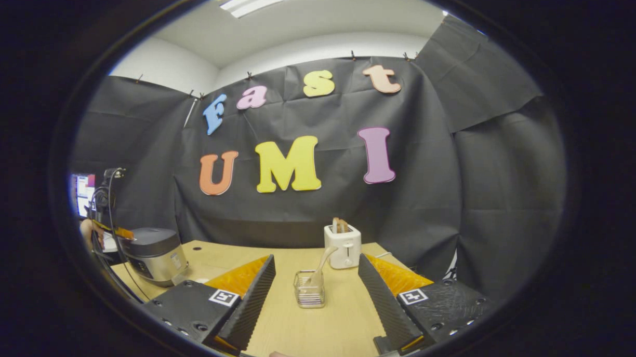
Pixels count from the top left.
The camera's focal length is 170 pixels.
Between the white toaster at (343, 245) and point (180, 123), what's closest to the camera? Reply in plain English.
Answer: From the camera's viewpoint, the closer of the white toaster at (343, 245) and point (180, 123) is the white toaster at (343, 245).
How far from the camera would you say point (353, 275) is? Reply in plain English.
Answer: Point (353, 275) lies at roughly 48.5 centimetres from the camera.
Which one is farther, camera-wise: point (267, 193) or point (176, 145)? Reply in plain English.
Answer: From the camera's viewpoint, the farther of point (267, 193) and point (176, 145) is point (176, 145).
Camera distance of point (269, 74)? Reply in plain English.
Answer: From the lens, point (269, 74) is about 103.5 centimetres away.
